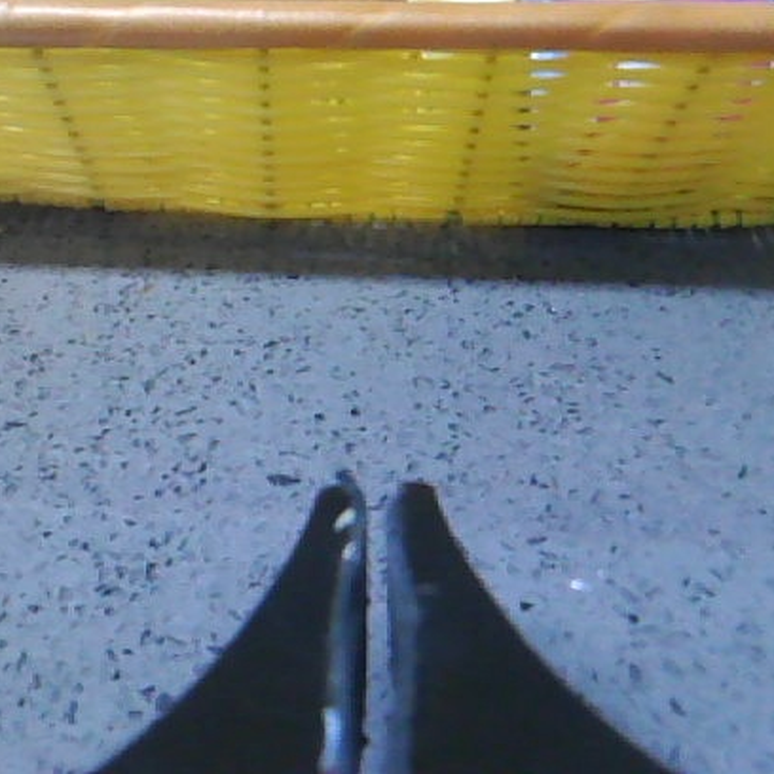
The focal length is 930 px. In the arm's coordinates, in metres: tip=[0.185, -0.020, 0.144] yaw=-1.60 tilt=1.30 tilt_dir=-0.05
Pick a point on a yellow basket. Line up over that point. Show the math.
Yellow basket: at (636, 114)
Where the gripper would land: (363, 730)
Offset right in the picture ≈ 0.060 m
Offset up in the picture ≈ 0.105 m
Picture right, in the arm's axes = (cos(yaw), sin(yaw)) = (cos(-1.60), sin(-1.60)) = (-0.029, -1.000)
Picture up, in the arm's axes = (-sin(yaw), cos(yaw)) = (1.000, -0.029)
Move = offset right × picture right + offset up × picture up = 0.060 × (-0.029, -1.000) + 0.105 × (1.000, -0.029) = (0.103, -0.063) m
Goal = tip + move = (0.185, -0.020) + (0.103, -0.063) = (0.288, -0.083) m
Length of the move = √(0.103² + (-0.063)²) = 0.121 m
Lined up to begin with (within 0.02 m)? 0.121 ≥ 0.02, so no
